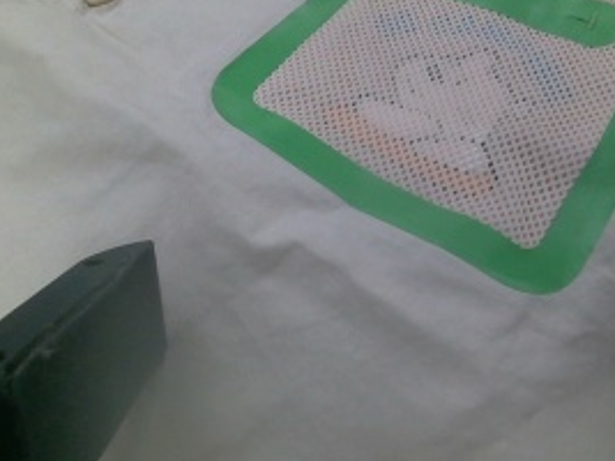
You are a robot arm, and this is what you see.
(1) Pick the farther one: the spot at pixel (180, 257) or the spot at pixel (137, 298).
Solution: The spot at pixel (180, 257) sits farther back.
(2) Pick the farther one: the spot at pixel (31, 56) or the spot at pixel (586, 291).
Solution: The spot at pixel (31, 56) sits farther back.
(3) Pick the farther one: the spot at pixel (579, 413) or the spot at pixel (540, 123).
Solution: The spot at pixel (540, 123) sits farther back.
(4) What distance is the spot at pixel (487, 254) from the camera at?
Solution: It's roughly 9.6 cm from the lens.
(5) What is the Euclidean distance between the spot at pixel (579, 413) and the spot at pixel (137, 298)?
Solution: 7.4 cm or so.
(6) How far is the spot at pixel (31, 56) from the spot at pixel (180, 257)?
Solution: My estimate is 6.4 cm.
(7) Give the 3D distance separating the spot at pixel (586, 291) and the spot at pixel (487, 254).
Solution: They're about 2.0 cm apart.
